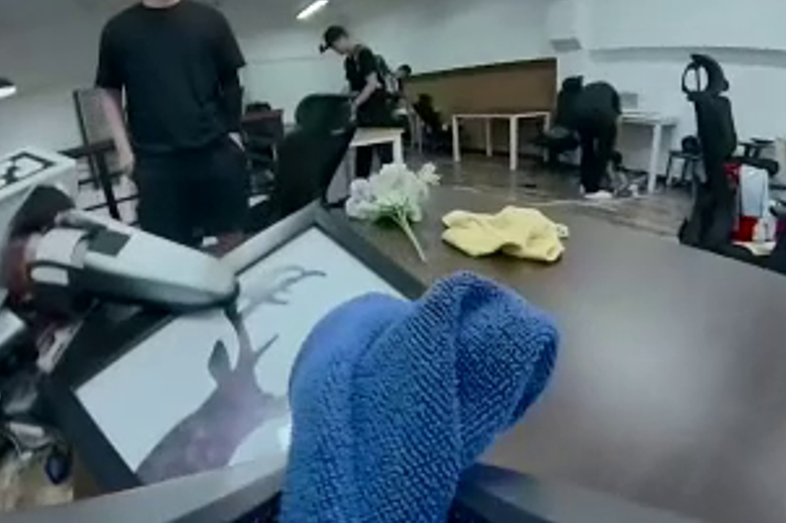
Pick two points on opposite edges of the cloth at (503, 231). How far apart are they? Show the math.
Physical size: about 18.0 cm
Opposite edges: (445, 227), (562, 236)
Size in the image = sqrt((562 - 445)^2 + (236 - 227)^2) = 117 px
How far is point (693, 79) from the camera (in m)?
1.24
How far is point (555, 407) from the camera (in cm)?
28.0
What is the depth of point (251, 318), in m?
0.20
